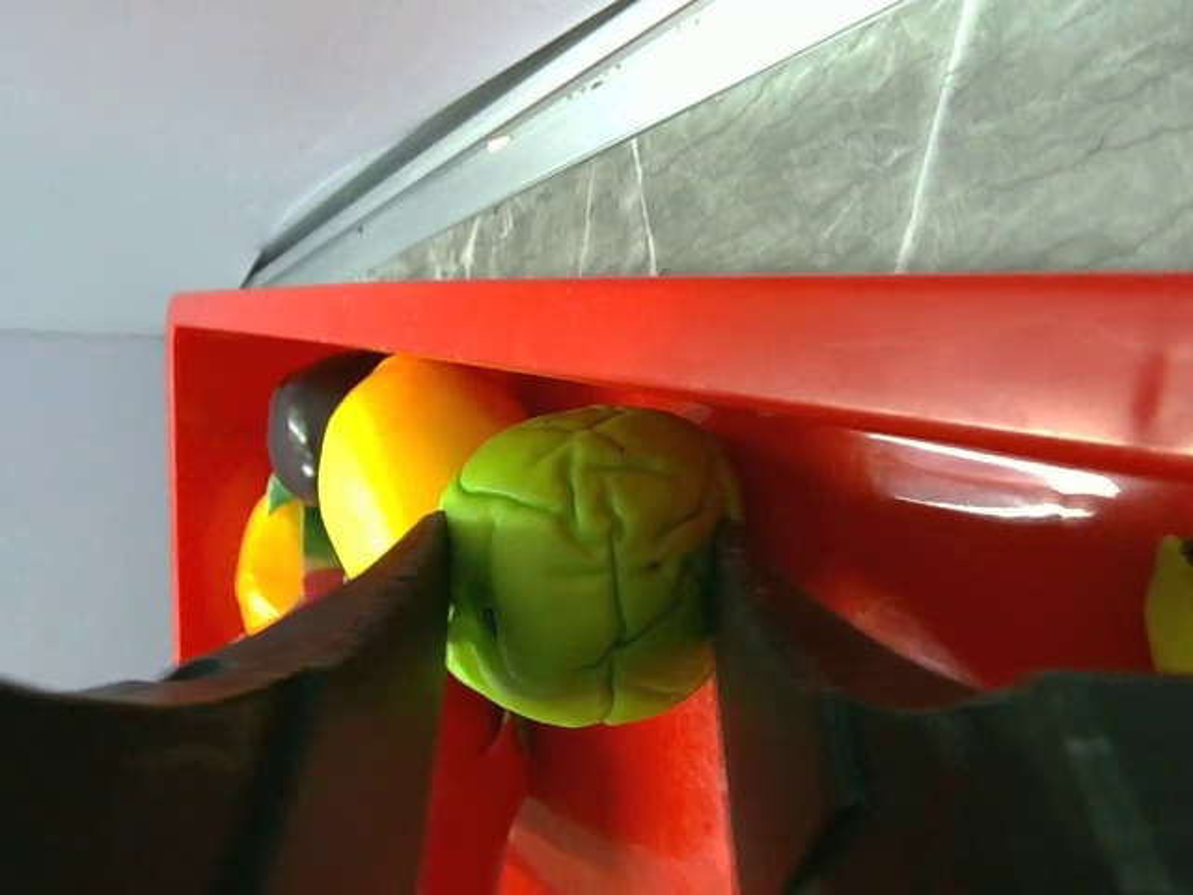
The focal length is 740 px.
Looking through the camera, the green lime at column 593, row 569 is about 4.7 inches away.
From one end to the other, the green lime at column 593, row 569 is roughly 2.2 inches.
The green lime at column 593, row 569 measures 1.6 inches across.
